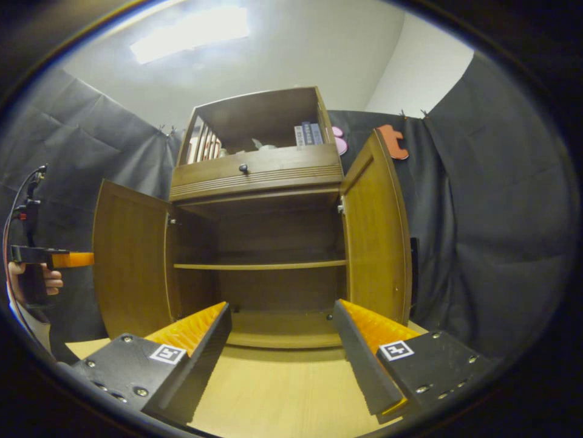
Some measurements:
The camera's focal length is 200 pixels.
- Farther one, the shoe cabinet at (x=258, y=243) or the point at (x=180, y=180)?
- The shoe cabinet at (x=258, y=243)
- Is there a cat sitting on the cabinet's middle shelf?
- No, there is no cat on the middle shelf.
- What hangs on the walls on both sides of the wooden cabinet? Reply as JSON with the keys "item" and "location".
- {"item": "black curtains", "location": "on both sides of the wooden cabinet"}
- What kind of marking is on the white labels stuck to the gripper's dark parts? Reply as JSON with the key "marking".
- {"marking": "black-and-white square marker pattern"}
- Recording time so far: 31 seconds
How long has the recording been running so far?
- The recording has been running for 31 seconds.
